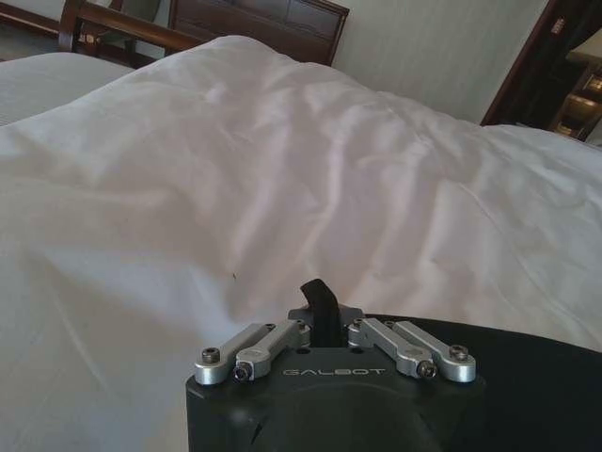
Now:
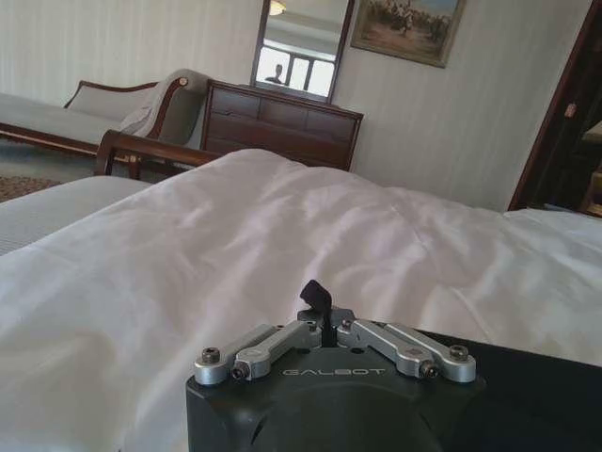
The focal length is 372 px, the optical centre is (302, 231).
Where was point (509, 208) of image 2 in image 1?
[480, 126]
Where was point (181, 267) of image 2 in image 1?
[221, 141]
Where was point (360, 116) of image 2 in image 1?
[346, 11]
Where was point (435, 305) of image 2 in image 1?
[445, 195]
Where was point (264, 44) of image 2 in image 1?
out of view
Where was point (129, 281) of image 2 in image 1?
[182, 147]
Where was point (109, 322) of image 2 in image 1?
[179, 181]
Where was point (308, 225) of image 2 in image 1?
[316, 117]
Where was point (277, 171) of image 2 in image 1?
[270, 63]
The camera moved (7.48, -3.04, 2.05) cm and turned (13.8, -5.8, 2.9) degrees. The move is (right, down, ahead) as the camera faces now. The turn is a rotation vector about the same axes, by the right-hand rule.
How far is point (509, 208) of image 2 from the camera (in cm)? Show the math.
In image 1: (480, 126)
Lens distortion: small
Without the rotation = (480, 126) rotated by (-13.8, 5.8, -2.9) degrees = (517, 205)
Shift in x = 517 - 509 = 8 px, too small to triangulate
Depth by eye ≈ 333.9 cm
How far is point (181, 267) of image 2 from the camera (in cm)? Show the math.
In image 1: (221, 141)
Lens distortion: small
Without the rotation = (221, 141) rotated by (-13.8, 5.8, -2.9) degrees = (259, 236)
Shift in x = 259 - 181 = 78 px
Pixels from centre = 259 - 302 = -43 px
Depth = (focal length · move right - pixels from centre · move ahead) / shift = (372 · 7.48 - (-43) · 2.05) / 78 = (2782.56 - (-88.15)) / 78 = 2870.71 / 78 = 36.8 cm
